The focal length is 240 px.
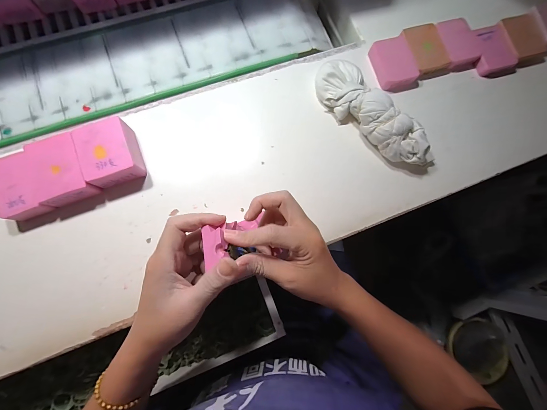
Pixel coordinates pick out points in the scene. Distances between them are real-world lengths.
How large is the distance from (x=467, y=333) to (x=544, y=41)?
0.901 metres

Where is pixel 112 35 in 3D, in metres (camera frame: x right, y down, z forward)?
(-0.222, -0.234, 0.331)

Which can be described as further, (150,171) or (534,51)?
(534,51)

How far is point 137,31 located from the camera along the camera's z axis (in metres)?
0.334

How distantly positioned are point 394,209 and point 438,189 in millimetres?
70

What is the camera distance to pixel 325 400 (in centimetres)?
23.1

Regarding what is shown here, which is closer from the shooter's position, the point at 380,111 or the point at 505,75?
the point at 380,111

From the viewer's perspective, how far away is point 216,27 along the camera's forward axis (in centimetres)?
34.4

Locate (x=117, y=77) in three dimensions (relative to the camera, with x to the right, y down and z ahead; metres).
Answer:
(-0.208, -0.169, 0.318)

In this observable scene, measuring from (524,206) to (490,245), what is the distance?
0.519 feet

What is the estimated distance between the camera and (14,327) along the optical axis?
269 millimetres

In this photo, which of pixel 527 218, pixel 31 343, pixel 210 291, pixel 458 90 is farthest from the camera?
pixel 527 218

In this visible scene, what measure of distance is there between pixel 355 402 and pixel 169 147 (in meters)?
0.354

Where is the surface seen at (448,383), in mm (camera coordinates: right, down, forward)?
(186, 190, 255)

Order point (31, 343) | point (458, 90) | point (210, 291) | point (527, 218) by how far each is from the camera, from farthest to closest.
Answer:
point (527, 218), point (458, 90), point (31, 343), point (210, 291)

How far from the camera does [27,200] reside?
26.6 centimetres

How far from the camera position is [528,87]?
0.377 meters

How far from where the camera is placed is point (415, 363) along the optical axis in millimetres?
259

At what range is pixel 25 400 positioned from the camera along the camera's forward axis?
0.325 metres

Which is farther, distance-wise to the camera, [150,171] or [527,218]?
[527,218]

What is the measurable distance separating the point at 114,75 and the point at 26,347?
1.113 feet

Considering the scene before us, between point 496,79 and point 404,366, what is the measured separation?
43.8 cm

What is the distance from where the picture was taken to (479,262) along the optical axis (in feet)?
2.787
